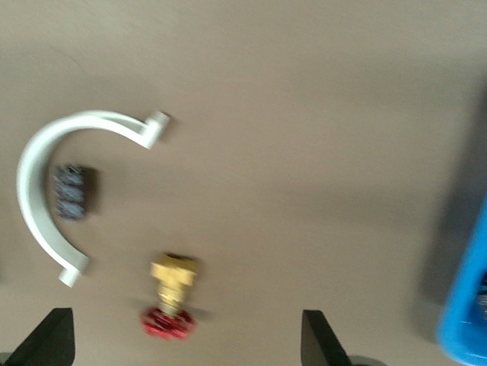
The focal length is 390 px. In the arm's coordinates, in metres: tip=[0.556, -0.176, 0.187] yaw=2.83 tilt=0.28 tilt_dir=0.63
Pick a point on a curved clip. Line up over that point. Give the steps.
Curved clip: pixel (145, 132)
Going straight down, the gripper lands at: (235, 188)
Offset right in the picture ≈ -0.071 m
Offset up in the picture ≈ 0.054 m
Picture right, in the arm's axes = (cos(yaw), sin(yaw)) = (cos(2.83), sin(2.83)) = (-0.952, 0.307)
Picture up, in the arm's axes = (-sin(yaw), cos(yaw)) = (-0.307, -0.952)
Move = offset right × picture right + offset up × picture up = -0.071 × (-0.952, 0.307) + 0.054 × (-0.307, -0.952) = (0.051, -0.073) m
New position = tip + move = (0.556, -0.176) + (0.051, -0.073) = (0.607, -0.249) m
Length of the move = √(0.051² + (-0.073)²) = 0.089 m
Lined up to begin with (within 0.02 m)? 0.089 ≥ 0.02, so no
